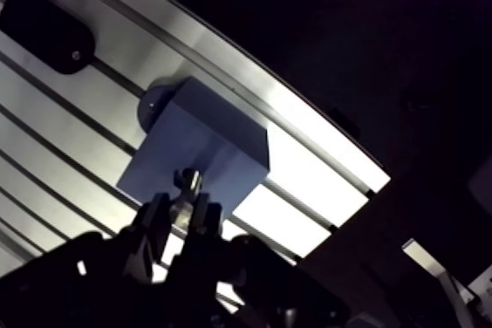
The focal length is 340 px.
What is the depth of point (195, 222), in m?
0.14
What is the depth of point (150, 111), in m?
0.25
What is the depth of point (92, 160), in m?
0.29
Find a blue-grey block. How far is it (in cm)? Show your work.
Position in the image: (204, 137)
Endpoints: (151, 129), (246, 195)
Span in pixels = sqrt((246 - 151)^2 + (195 - 129)^2) = 116 px
Physical span: about 7.2 cm
Distance = focal length * physical span / span in pixels = 340 * 7.2 / 116 = 21.1 cm
